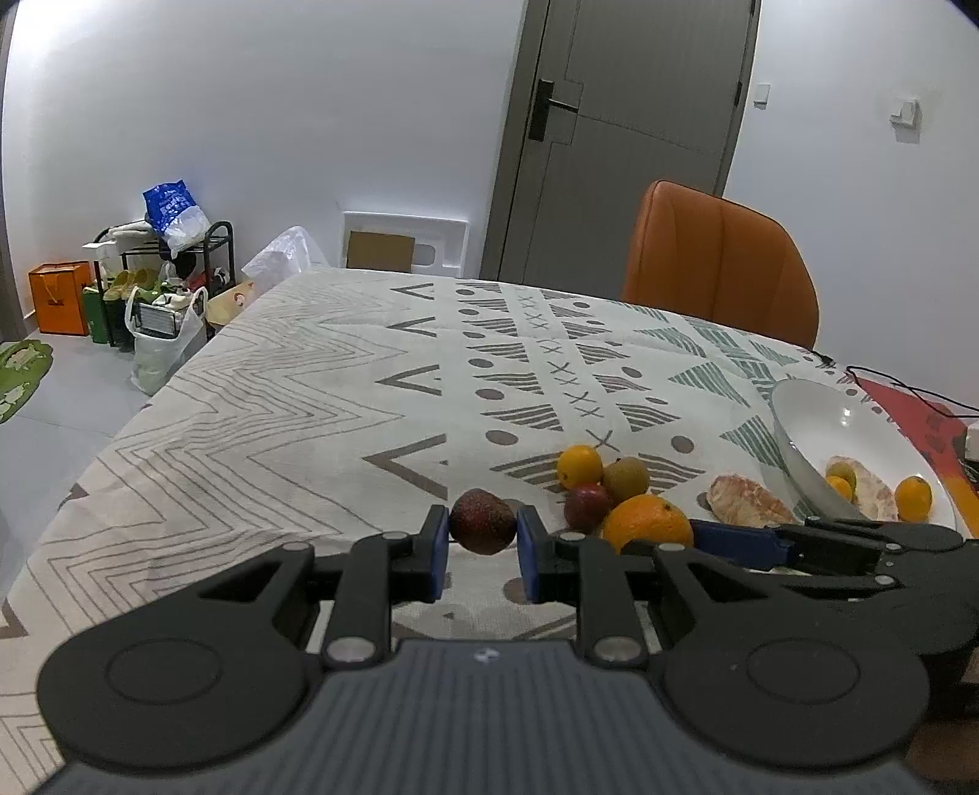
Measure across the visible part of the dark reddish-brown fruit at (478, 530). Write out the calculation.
Physical size ≈ 2.0 cm
Edges: (467, 549), (498, 498)
Size in pixels = √((498 - 467)² + (549 - 498)²) = 60 px
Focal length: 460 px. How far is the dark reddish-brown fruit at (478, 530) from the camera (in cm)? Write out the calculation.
Distance from the camera = focal length × physical size / size in pixels = 460 × 2.0 / 60 = 15.3 cm
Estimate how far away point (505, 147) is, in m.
1.396
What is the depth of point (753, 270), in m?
0.740
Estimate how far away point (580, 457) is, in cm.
23.0
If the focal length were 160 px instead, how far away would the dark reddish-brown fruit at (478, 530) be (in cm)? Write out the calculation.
Distance from the camera = focal length × physical size / size in pixels = 160 × 2.0 / 60 = 5.3 cm
